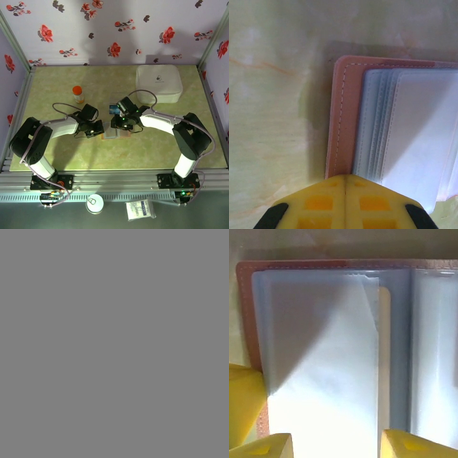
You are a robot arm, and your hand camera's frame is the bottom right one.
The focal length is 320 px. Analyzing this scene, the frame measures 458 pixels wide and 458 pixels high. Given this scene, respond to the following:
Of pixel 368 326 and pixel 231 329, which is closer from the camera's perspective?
pixel 368 326

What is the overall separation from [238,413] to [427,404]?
0.077 metres

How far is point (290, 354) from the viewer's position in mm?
139

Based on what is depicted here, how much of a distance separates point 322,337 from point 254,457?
61 mm

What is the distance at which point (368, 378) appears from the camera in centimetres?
12.4

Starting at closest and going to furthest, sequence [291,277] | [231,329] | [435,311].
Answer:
[435,311] → [291,277] → [231,329]

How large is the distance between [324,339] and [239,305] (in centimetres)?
6.2

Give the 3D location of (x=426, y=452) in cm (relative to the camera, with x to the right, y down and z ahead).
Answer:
(1.9, 2.5, 7.8)

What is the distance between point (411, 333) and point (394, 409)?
30mm

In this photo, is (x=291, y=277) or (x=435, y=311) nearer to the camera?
(x=435, y=311)

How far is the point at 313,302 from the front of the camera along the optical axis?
0.126m

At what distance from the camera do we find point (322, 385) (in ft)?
0.442

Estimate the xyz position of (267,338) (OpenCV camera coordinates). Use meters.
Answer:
(-0.034, -0.003, 0.144)

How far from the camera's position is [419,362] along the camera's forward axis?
0.373 ft

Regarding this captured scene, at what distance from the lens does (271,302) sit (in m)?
0.136

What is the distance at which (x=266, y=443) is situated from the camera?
0.084 meters

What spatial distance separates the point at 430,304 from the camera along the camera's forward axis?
10.8 cm

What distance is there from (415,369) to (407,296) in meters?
0.026

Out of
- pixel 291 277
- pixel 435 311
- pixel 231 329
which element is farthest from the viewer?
pixel 231 329

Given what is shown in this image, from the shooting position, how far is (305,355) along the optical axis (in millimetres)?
134

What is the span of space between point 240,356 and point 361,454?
83 mm

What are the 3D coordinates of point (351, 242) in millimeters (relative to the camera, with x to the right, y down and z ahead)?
(3, -40, 127)
